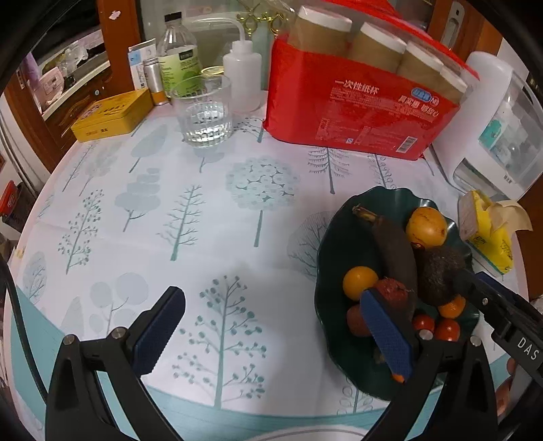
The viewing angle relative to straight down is 30°.
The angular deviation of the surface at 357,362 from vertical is 65°.
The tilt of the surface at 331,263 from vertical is 66°.
